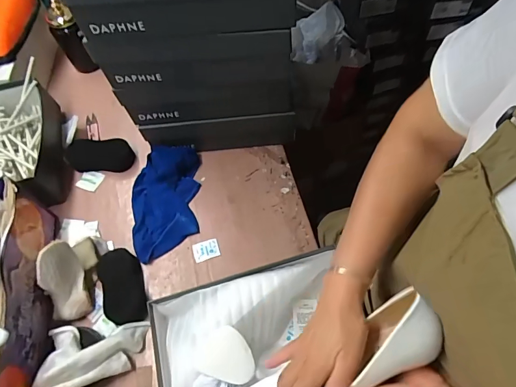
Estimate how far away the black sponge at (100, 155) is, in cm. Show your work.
Edge pixels: (65, 156), (136, 156)
Actual size: about 15.0 cm
Apparent size = 136 - 65 = 71 px
Focal length: about 370 px
Distance from the camera = focal length * actual size / apparent size = 370 * 15.0 / 71 = 78.2 cm
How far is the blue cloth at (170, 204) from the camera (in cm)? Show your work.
Edge pixels: (154, 146), (154, 260)
Actual size: about 21.9 cm
Apparent size = 260 - 146 = 114 px
Distance from the camera = focal length * actual size / apparent size = 370 * 21.9 / 114 = 71.1 cm
